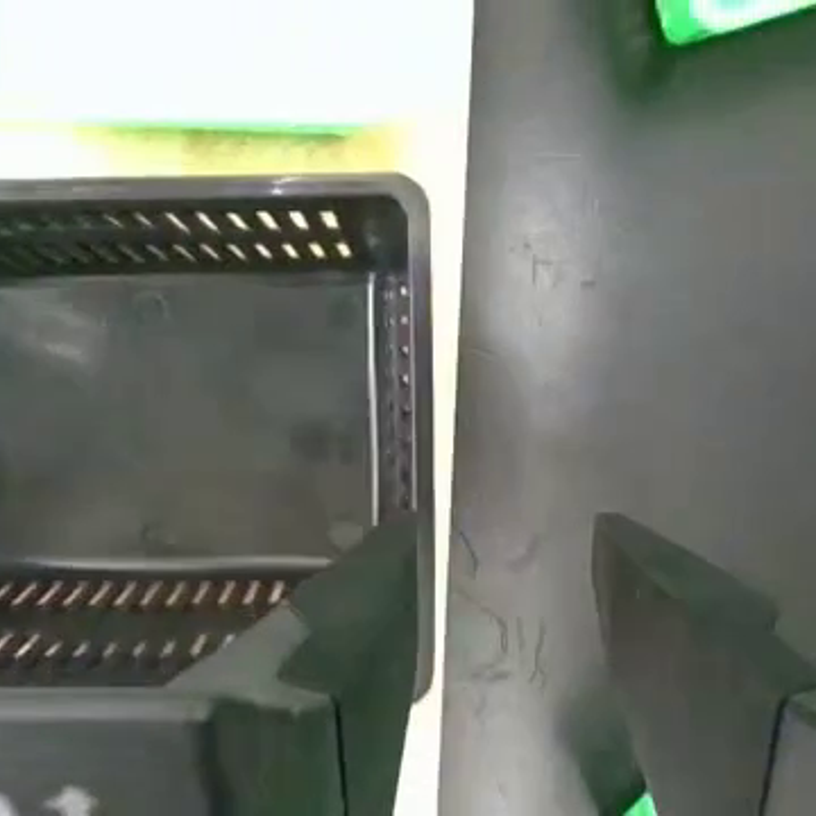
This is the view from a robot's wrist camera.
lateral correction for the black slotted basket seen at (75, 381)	Left.
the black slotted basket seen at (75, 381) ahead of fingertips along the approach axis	11.9 cm.
